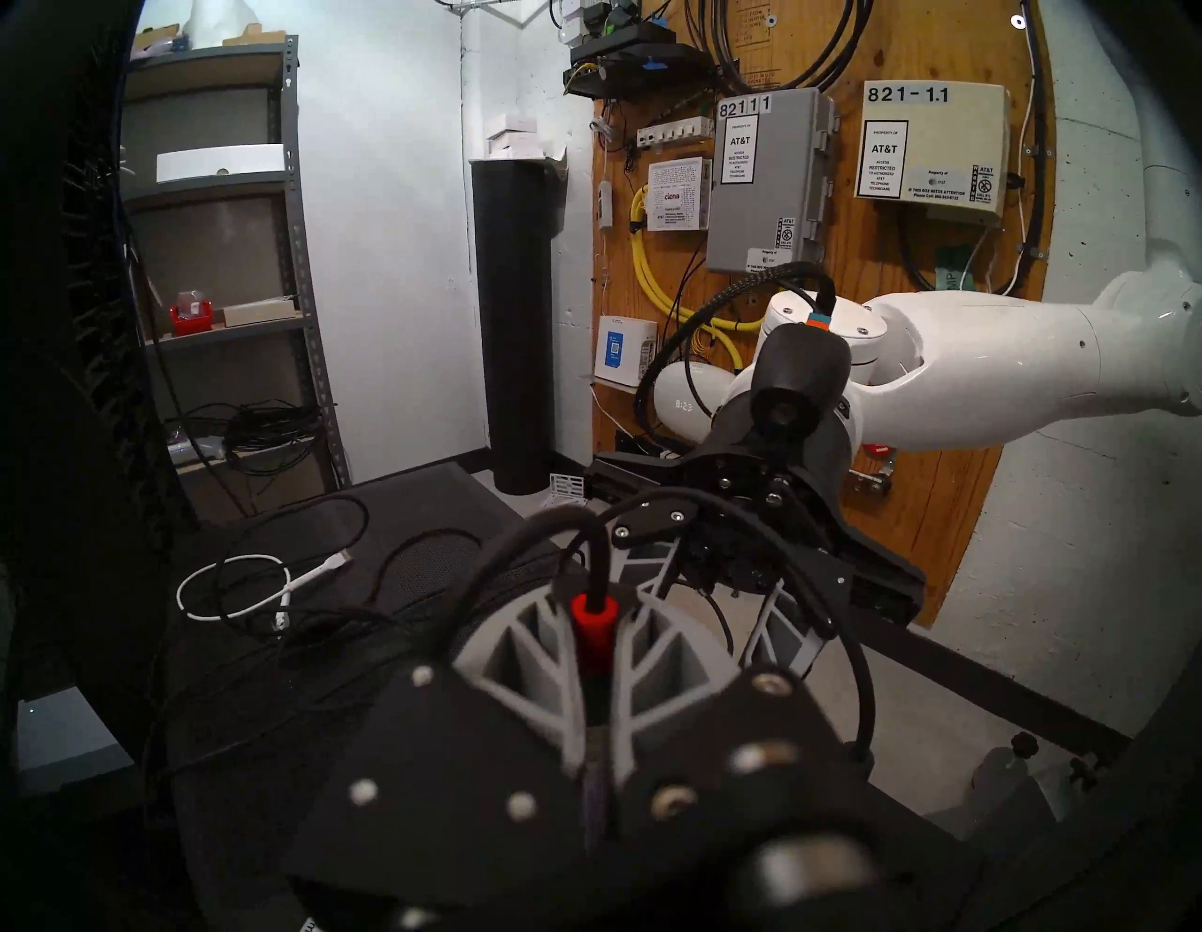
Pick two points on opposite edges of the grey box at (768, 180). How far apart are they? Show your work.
True size ≈ 24.7 cm
Edge pixels: (712, 176), (833, 185)
Apparent size = √((833 − 712)² + (185 − 176)²) = 121 px
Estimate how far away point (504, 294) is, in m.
1.572
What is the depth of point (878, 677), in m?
1.031
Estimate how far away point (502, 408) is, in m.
1.747
